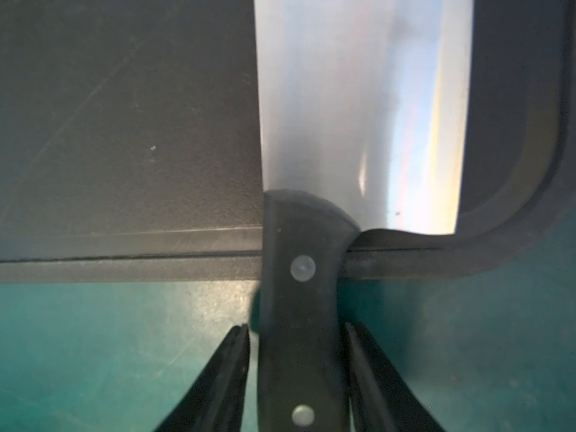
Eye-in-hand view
> Give the depth of the point at (478, 377) relative to the camera. Tell me briefly.
It's 9.1 cm away.
> How far is the point at (506, 30) from me, looking through this camera? Tell me briefly.
Around 7.4 cm.
> In the actual world, the point at (268, 54) is how far from the point at (506, 30)? Tell me briefly.
Around 7.4 cm.
> How far apart, point to point, are the point at (526, 355) and the point at (96, 120)? Tell me briefly.
The distance is about 18.2 cm.
